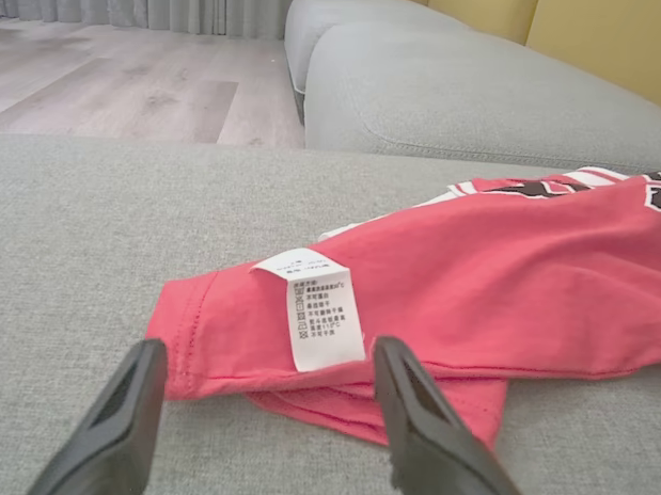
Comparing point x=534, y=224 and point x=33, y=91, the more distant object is point x=33, y=91.
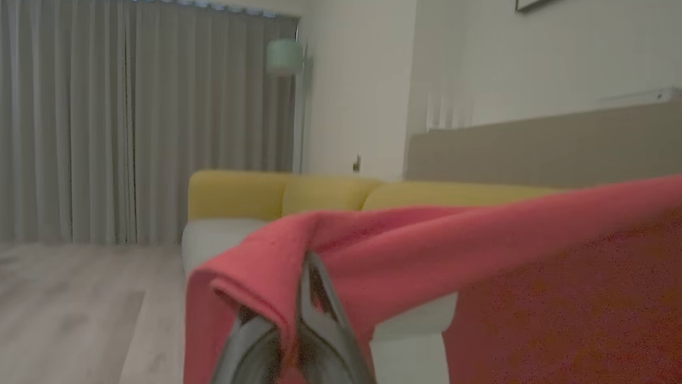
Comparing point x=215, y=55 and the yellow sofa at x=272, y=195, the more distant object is point x=215, y=55.
